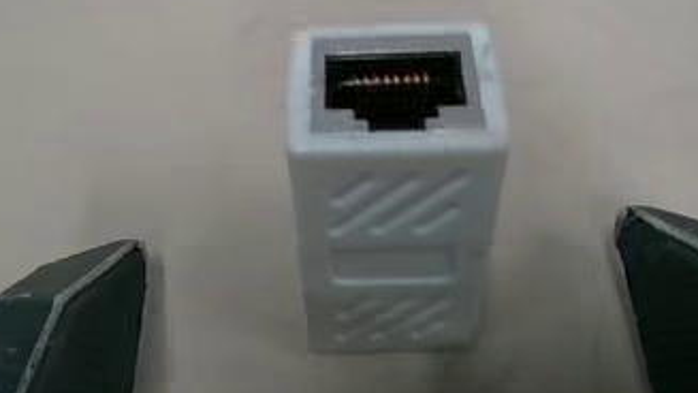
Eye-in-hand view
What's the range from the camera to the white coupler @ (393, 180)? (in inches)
3.2 inches

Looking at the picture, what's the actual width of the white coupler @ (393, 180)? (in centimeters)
2.0 centimeters

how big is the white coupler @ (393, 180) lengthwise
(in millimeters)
36 millimeters

